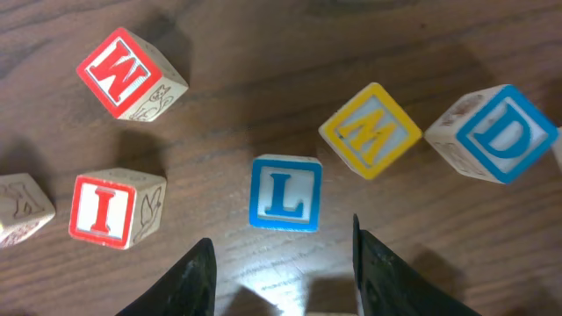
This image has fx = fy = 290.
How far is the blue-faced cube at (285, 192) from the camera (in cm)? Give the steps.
True span ≈ 3.0 cm
Edges: (250, 190), (320, 195)
Apparent span = sqrt((320 - 250)^2 + (195 - 190)^2) = 70 px
Distance from the camera = focal length * true span / apparent span = 290 * 3.0 / 70 = 12.4 cm
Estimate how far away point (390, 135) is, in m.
0.117
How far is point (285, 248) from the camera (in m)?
0.156
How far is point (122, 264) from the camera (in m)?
0.163
